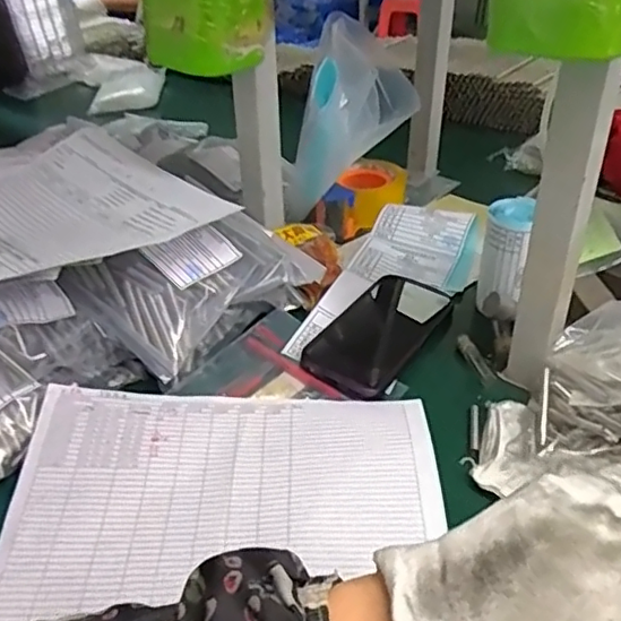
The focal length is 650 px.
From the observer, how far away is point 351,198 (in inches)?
29.36

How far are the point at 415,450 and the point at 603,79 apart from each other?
275mm

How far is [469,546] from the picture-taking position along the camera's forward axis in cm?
21.9

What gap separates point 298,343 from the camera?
0.580 m

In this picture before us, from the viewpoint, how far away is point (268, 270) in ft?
1.922

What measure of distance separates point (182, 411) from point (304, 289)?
0.188 metres

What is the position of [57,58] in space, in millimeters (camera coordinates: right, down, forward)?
(-640, -637, 1633)

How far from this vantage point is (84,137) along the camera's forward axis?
28.69 inches

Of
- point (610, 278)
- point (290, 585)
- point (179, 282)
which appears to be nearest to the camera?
point (290, 585)

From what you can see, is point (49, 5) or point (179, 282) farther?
point (49, 5)

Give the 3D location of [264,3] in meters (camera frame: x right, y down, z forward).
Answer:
(-0.038, -0.249, 0.526)

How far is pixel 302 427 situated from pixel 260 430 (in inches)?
1.27

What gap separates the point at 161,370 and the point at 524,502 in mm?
351

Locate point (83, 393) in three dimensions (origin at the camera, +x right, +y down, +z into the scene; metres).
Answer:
(-0.180, 0.065, 0.513)

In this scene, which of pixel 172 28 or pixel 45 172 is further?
pixel 45 172

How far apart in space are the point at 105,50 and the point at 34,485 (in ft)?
5.174

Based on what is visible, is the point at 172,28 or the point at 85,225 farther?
the point at 85,225

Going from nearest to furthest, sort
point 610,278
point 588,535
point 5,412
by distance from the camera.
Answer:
point 588,535 → point 5,412 → point 610,278

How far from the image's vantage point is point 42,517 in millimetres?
445

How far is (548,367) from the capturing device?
507 millimetres

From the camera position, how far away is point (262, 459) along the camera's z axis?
0.479 m

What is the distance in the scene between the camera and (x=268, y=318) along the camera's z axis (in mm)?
613

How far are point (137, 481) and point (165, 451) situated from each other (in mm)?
30
